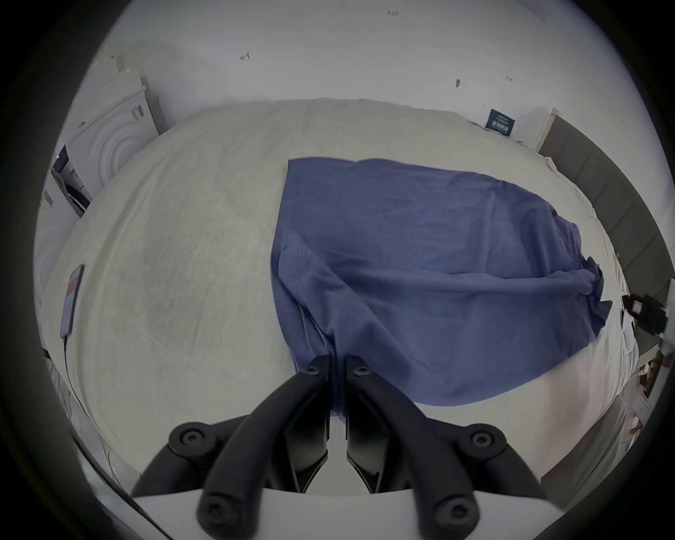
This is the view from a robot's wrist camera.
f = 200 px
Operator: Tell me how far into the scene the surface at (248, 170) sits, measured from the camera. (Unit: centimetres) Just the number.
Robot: 28.8
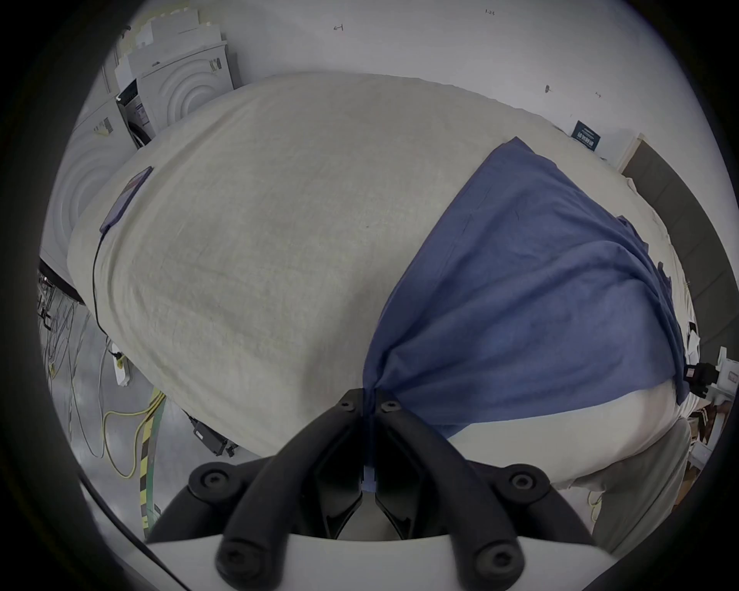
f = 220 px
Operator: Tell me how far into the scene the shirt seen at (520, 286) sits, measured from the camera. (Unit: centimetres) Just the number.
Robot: 13.7
